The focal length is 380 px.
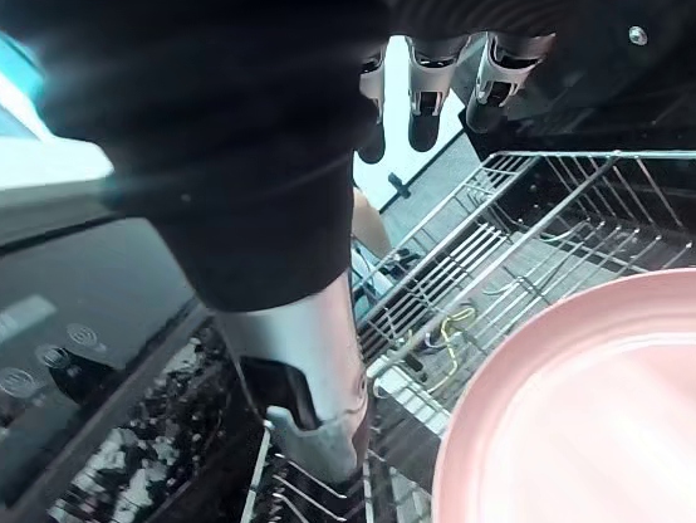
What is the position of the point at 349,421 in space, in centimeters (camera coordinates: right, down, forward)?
(0.1, 3.9, 9.2)

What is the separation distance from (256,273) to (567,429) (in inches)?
7.64

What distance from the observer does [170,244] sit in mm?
67

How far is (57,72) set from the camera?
1.90 inches

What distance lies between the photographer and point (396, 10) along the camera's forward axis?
2.59 inches

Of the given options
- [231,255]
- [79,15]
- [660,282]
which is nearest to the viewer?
[79,15]

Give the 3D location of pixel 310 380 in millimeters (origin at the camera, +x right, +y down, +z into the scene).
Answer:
(-8, 26, 83)

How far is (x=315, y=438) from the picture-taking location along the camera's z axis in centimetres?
9.1

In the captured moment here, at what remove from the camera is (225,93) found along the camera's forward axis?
0.163 feet

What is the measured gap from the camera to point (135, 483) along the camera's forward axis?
10.80 inches

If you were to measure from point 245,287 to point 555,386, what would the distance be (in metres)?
0.198

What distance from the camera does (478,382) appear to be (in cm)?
21.2

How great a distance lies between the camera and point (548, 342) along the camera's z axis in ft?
0.687

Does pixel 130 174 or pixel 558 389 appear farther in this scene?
pixel 558 389

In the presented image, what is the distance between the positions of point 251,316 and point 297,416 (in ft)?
0.099

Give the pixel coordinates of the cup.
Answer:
(618, 412)

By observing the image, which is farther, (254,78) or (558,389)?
(558,389)
